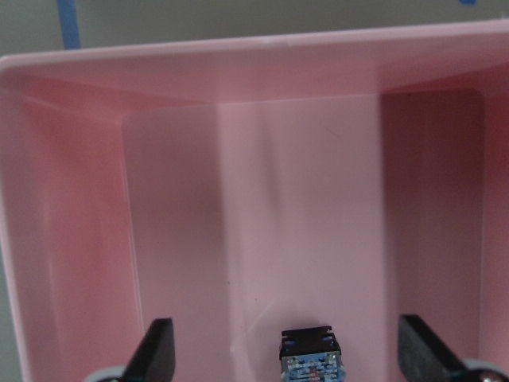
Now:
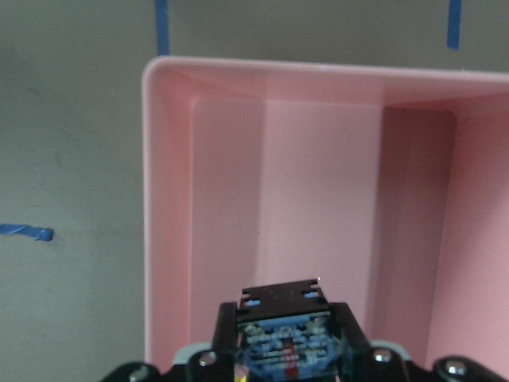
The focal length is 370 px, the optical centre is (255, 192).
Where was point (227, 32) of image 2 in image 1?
[153, 18]
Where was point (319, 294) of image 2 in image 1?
on the gripper
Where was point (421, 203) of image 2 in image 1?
[447, 219]
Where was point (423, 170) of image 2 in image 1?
[445, 174]
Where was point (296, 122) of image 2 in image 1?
[262, 130]
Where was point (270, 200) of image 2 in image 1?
[241, 238]
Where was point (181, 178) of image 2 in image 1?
[113, 224]
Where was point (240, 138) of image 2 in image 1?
[190, 159]
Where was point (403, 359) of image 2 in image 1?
on the gripper
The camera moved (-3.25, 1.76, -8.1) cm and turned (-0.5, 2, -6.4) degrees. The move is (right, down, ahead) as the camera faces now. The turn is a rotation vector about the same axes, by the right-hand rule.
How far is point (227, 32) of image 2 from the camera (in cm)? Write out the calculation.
Match in image 1: (153, 18)
Lens distortion: small
Without the rotation = (153, 18) rotated by (0.5, -2, 6.4) degrees = (159, 1)
Disparity in x = 159 - 227 = -68 px
Pixels from centre = 159 - 255 = -96 px
Depth = (focal length * move right - pixels from centre * move ahead) / disparity = (370 * (-3.25) - (-96) * (-8.1)) / (-68) = (-1202.5 - 777.6) / (-68) = -1980.1 / (-68) = 29.1 cm
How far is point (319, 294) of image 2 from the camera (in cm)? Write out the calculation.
Match in image 1: it moves with the camera, so can't triangulate
Estimated depth ~ 14.3 cm
